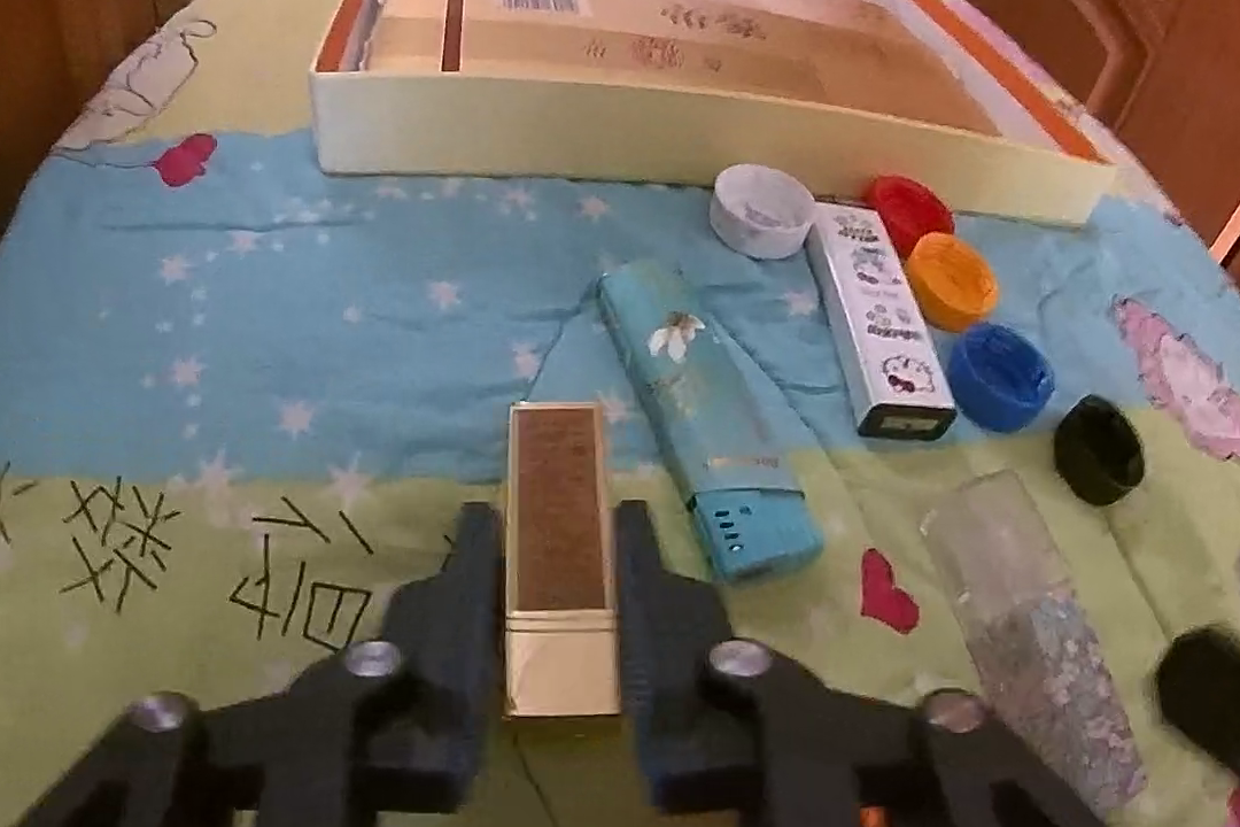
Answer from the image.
How much jaw opening does the teal box seen at (705,424) require? Tell me briefly. About 22 millimetres, judging by the image.
I'd like to know which is nearer the camera: the slim gold box seen at (556,573) or the shallow orange-rimmed tray box seen at (682,143). Tell me briefly. The slim gold box is in front.
Distance from the shallow orange-rimmed tray box seen at (682,143) to the white cartoon box seen at (877,332)? Tell me briefly. Best guess: 79 millimetres.
